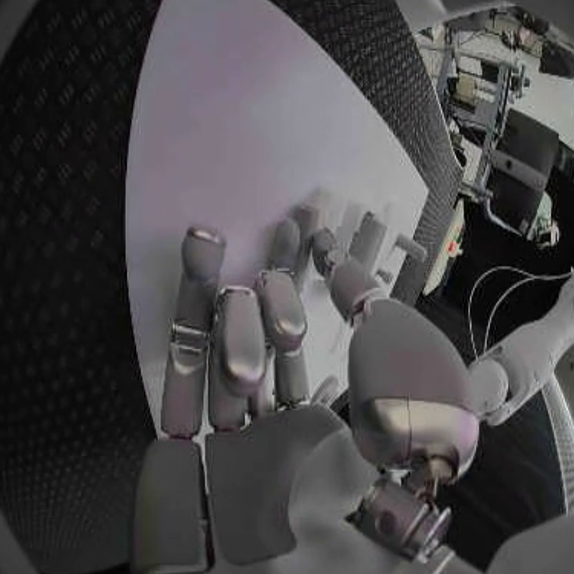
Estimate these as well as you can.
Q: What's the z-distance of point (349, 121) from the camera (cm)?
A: around 12.5 cm
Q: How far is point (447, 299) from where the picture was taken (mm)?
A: around 1885 mm
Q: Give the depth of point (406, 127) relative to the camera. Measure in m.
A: around 0.178 m
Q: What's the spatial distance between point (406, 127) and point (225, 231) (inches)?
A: around 8.5 in
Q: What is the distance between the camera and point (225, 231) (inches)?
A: around 4.2 in
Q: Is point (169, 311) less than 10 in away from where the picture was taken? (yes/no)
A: yes
